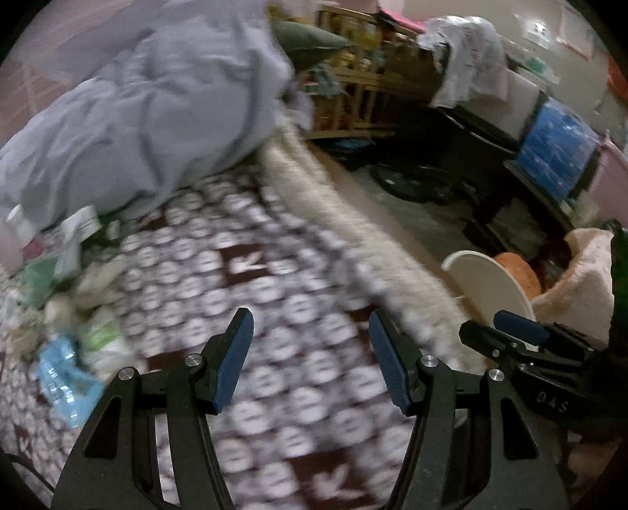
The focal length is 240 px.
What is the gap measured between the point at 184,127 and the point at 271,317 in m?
0.233

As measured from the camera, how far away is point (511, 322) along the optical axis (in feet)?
0.505

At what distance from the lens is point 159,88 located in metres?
0.199

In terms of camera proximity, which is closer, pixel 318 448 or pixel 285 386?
pixel 318 448

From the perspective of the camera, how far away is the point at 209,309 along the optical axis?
20.5 centimetres

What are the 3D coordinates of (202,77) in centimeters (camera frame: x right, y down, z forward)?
(-12.7, -21.1, 20.5)

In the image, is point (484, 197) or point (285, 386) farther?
point (484, 197)

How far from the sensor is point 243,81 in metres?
0.231

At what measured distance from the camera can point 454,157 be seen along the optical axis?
1160mm

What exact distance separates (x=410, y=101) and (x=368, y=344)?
4.303 feet

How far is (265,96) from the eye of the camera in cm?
24.4

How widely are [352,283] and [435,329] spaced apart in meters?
0.084

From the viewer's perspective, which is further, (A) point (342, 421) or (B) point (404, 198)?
(B) point (404, 198)

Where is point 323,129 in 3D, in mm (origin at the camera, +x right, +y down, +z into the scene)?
(57, -576, 988)

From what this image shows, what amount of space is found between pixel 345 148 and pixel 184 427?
119.5cm

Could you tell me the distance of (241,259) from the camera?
0.251m

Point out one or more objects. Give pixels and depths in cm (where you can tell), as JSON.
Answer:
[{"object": "blue wrapper", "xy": [65, 377]}, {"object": "blue box", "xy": [557, 145]}, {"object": "patterned bedspread", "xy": [283, 322], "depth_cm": 20.3}, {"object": "rumpled grey duvet", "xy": [137, 118], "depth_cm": 21.0}]

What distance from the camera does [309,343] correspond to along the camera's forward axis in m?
0.192
